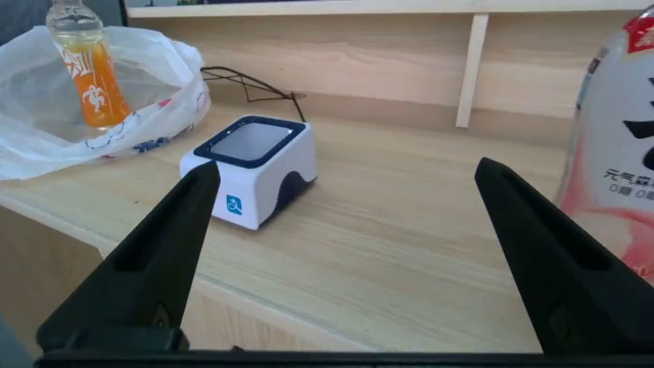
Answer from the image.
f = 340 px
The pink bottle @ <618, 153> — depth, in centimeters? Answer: 15.8 centimeters.
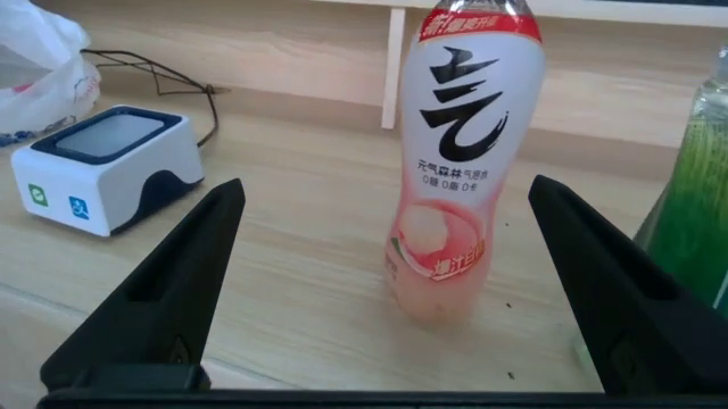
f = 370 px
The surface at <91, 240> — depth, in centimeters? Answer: 29.7 centimeters.
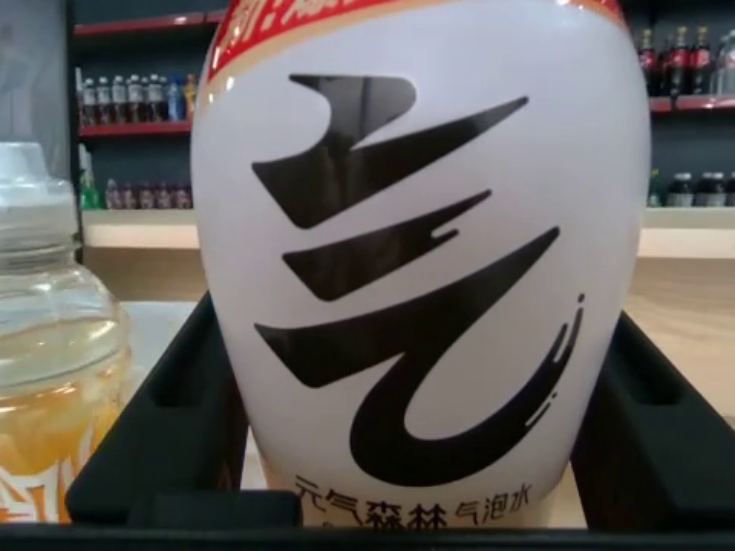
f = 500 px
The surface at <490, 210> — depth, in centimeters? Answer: 6.0 centimeters.
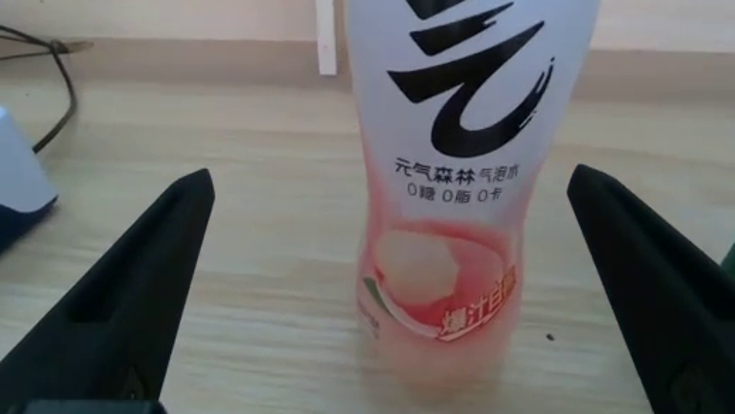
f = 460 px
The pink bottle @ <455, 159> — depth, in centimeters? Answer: 11.8 centimeters.
